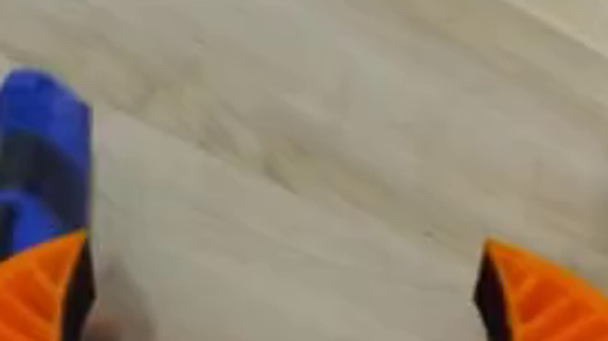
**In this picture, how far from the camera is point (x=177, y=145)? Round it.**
11 inches

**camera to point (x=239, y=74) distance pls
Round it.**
11 inches

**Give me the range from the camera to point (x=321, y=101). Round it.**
12 inches

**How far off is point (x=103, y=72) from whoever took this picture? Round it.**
11 inches

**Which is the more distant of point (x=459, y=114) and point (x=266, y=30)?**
Point (x=459, y=114)

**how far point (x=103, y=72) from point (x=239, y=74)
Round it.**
2 inches

